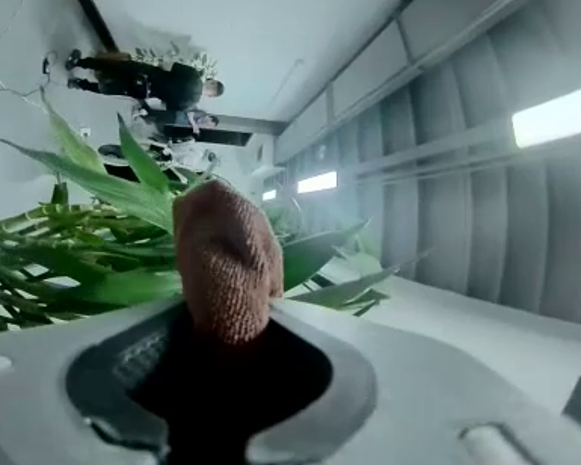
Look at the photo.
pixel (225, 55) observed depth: 2.29 m
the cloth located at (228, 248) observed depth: 0.09 m
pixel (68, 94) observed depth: 1.30 m
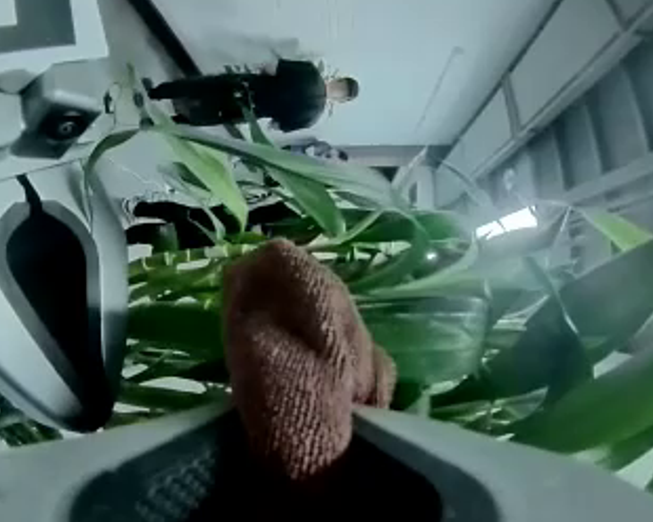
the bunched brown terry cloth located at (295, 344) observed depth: 0.09 m
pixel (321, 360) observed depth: 0.08 m
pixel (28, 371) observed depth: 0.08 m
